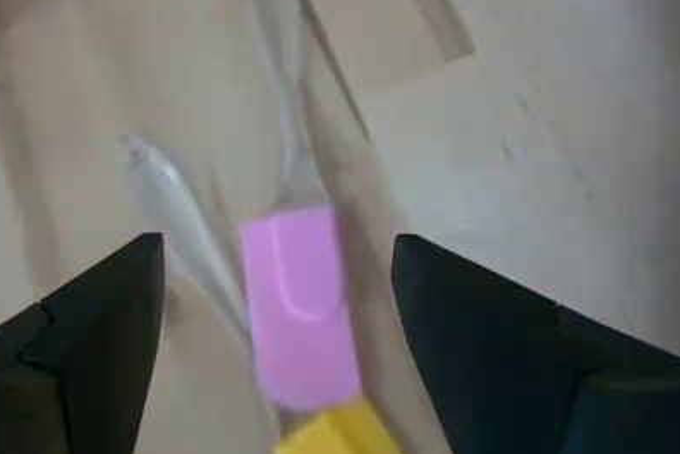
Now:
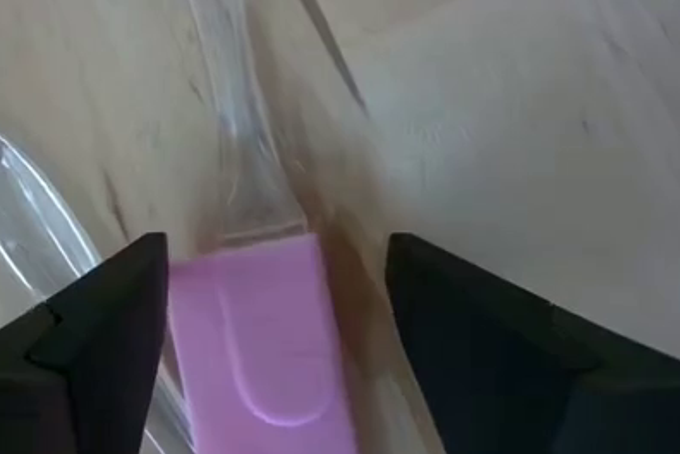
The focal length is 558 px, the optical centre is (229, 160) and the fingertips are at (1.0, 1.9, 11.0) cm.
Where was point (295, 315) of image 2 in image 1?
[318, 252]
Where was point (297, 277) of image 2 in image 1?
[320, 231]
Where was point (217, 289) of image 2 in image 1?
[271, 236]
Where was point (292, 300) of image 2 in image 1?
[316, 243]
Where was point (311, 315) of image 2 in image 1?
[327, 252]
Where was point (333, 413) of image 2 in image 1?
[340, 314]
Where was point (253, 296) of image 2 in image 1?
[293, 240]
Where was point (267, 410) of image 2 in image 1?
[298, 306]
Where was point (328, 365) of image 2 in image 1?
[337, 281]
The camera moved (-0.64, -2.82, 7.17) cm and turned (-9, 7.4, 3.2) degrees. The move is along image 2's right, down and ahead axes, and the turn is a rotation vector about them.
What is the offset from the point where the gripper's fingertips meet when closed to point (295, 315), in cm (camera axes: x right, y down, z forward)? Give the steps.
In image 1: (318, 252)
Lens distortion: small
With the camera's turn undone = (318, 252) rotated by (9, -7.4, -3.2) degrees = (247, 160)
Disparity in y = 160 − 315 = -155 px
Pixels from centre = 160 − 160 = 0 px
Depth = (focal length × move down − pixels from centre × move ahead) / disparity = (558 × (-2.82) − 0 × 7.17) / (-155) = (-1573.56 − 0) / (-155) = -1573.56 / (-155) = 10.2 cm
Right of the camera = (x − centre x) × depth / focal length = (295 − 229) × 10.2 / 558 = 1.2 cm
Down from the camera = (y − centre y) × depth / focal length = (315 − 160) × 10.2 / 558 = 2.8 cm
Offset = (right, down, depth) − fingertips = (1.2, 2.8, 10.2) − (1.0, 1.9, 11.0) = (0.2, 0.9, -0.8) cm
Between the fingers? yes
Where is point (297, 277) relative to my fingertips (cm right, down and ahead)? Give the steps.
In image 1: (320, 231)
Lens distortion: small
With the camera's turn undone = (320, 231) rotated by (9, -7.4, -3.2) degrees = (248, 139)
Disparity in y = 139 − 277 = -138 px
Pixels from centre = 139 − 160 = -21 px
Depth = (focal length × move down − pixels from centre × move ahead) / disparity = (558 × (-2.82) − (-21) × 7.17) / (-138) = (-1573.56 − (-150.57)) / (-138) = -1422.99 / (-138) = 10.3 cm
Right of the camera = (x − centre x) × depth / focal length = (297 − 229) × 10.3 / 558 = 1.3 cm
Down from the camera = (y − centre y) × depth / focal length = (277 − 160) × 10.3 / 558 = 2.2 cm
Offset = (right, down, depth) − fingertips = (1.3, 2.2, 10.3) − (1.0, 1.9, 11.0) = (0.3, 0.3, -0.7) cm
Between the fingers? yes
